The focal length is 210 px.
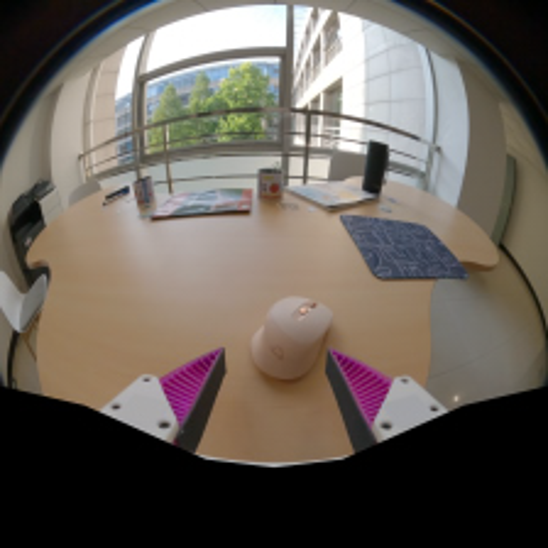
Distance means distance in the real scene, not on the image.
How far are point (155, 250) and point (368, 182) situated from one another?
745mm

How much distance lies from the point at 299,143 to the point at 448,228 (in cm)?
151.8

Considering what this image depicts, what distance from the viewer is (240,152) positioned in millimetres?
1697

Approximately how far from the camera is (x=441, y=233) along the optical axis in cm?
50.4

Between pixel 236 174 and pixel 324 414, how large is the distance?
1985mm

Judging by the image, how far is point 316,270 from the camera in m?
0.34

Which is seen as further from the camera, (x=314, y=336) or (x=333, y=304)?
(x=333, y=304)

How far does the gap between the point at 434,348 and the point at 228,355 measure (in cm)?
27.0

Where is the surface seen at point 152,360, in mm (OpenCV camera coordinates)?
(-141, 102, 205)

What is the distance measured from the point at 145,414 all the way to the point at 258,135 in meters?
2.00

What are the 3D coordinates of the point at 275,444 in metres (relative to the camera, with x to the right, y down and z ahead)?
(0.001, 0.155, 0.147)

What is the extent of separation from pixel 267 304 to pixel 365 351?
0.14 m

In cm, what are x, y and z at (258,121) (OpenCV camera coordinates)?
(-14.0, -131.7, 150.5)

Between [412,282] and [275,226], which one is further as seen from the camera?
[275,226]

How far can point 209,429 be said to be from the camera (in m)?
0.15

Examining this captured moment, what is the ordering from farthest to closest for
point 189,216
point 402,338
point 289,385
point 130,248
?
1. point 189,216
2. point 130,248
3. point 402,338
4. point 289,385

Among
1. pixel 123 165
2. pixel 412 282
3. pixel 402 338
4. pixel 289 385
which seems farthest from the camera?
pixel 123 165

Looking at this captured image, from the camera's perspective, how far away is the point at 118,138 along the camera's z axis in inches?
56.80

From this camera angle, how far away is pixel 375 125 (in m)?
1.40

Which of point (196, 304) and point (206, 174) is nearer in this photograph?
point (196, 304)

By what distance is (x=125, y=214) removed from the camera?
1.811ft

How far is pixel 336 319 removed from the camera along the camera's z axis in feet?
0.87

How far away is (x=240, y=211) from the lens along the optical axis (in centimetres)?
52.1
